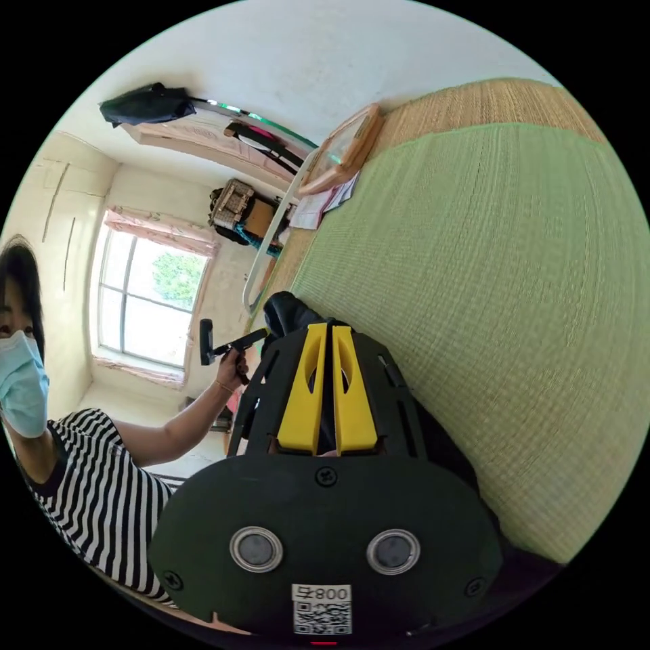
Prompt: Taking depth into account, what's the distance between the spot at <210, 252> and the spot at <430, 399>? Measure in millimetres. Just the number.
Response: 2796

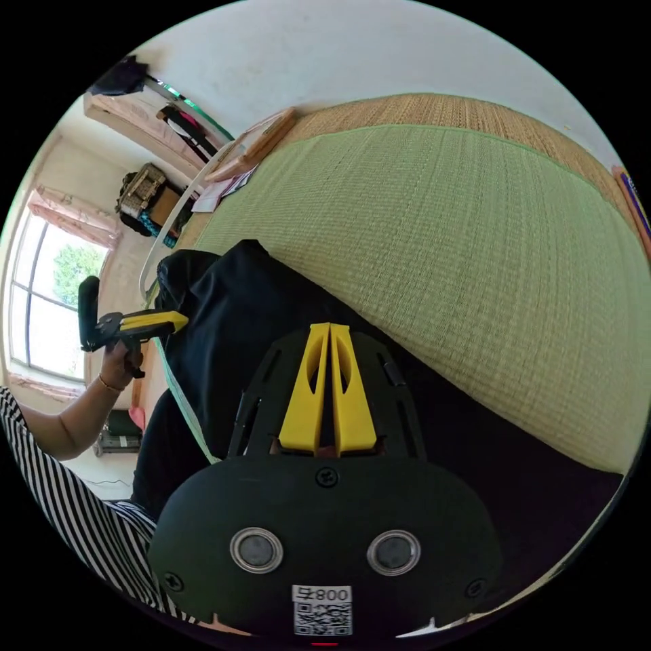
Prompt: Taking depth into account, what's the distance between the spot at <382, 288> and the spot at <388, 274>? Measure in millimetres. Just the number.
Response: 16

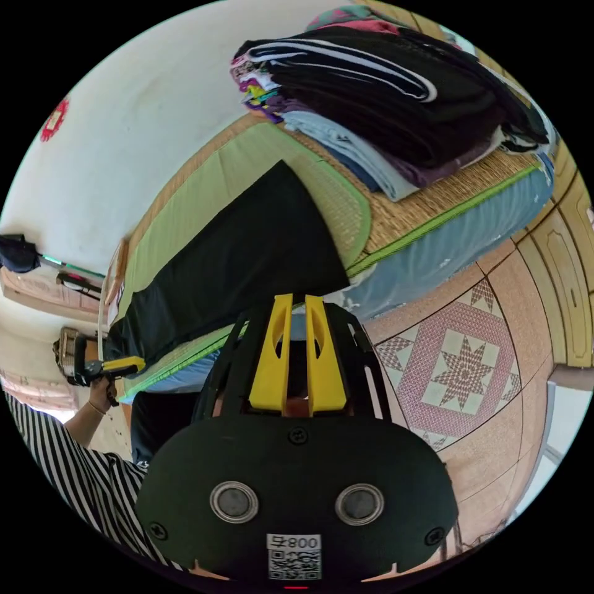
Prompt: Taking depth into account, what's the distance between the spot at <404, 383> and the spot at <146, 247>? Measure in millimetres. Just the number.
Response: 1100

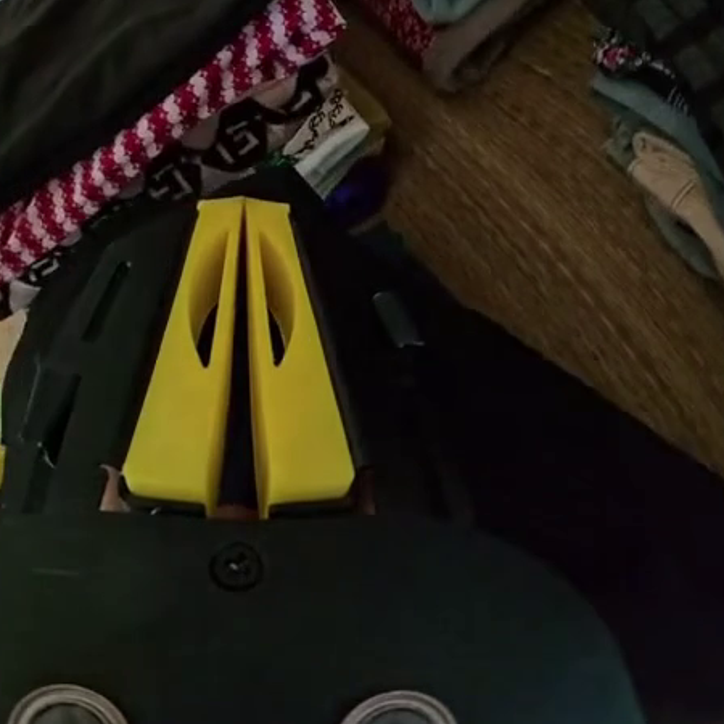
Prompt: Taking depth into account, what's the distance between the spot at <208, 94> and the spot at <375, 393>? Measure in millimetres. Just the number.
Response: 144

